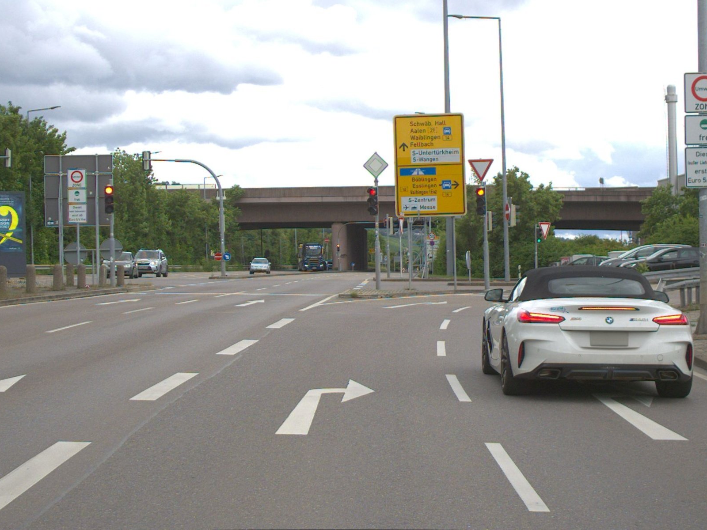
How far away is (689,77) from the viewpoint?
72.7 feet

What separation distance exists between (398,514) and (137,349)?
41.7ft

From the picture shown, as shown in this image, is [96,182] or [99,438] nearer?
[99,438]

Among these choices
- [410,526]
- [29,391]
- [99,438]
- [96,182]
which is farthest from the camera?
[96,182]

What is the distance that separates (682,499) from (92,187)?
39.9 m

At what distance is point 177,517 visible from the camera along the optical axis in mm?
8429

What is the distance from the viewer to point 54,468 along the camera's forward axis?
1001 cm

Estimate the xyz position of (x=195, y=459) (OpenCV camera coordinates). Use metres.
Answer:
(-1.10, 1.35, 10.59)

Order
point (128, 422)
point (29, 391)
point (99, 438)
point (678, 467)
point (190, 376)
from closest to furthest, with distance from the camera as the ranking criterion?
point (678, 467) → point (99, 438) → point (128, 422) → point (29, 391) → point (190, 376)

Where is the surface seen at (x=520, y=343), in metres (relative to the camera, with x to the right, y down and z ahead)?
(1.67, 0.78, 15.17)

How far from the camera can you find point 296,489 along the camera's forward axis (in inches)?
369

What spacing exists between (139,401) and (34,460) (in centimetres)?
387

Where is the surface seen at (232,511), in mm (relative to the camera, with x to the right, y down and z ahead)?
(-691, 1391, 8609)

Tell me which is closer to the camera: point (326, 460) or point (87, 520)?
point (87, 520)

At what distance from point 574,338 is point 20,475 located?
6206 millimetres

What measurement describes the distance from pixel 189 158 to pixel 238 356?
5958cm

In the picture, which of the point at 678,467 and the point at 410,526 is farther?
the point at 678,467

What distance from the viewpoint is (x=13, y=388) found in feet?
50.7

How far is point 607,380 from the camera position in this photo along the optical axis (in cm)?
1408

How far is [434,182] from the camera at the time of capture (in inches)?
1908

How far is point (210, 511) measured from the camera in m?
8.59

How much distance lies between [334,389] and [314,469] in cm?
566

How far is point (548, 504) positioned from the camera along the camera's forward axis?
8977mm
